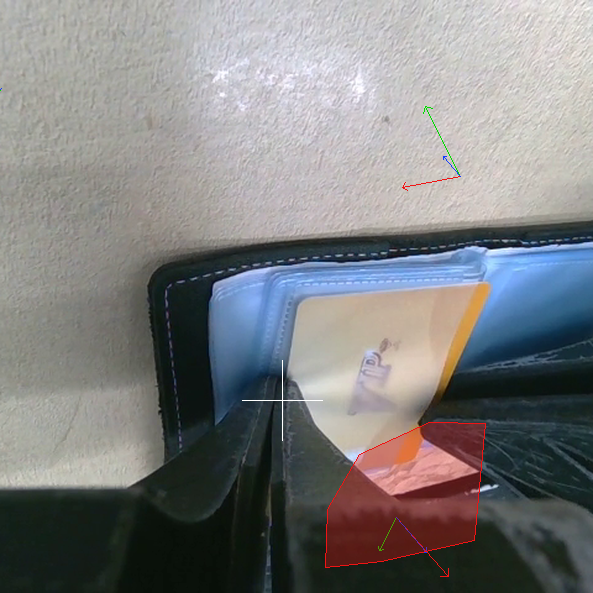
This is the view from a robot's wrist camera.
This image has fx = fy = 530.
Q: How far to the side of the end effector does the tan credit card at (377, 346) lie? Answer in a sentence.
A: Laterally, the tan credit card at (377, 346) lies away from the gripper tips by 0.029 metres to the right.
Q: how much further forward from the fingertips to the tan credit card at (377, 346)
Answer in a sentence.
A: Moving straight along its axis, the tool tip reaches the level of the tan credit card at (377, 346) after 0.009 metres.
